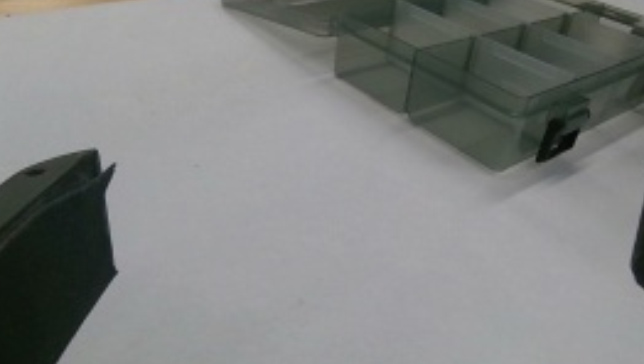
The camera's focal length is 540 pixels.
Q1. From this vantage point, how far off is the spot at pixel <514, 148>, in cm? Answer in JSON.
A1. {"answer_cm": 25.2}

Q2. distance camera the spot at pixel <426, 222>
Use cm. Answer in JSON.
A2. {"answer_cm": 22.7}

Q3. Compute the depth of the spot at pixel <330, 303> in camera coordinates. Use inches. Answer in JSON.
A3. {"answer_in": 7.4}

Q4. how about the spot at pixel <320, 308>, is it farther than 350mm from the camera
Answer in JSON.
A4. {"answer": false}

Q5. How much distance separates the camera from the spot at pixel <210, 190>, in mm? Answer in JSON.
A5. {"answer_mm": 230}

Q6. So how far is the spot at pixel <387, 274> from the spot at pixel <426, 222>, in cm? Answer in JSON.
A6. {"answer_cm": 3.7}

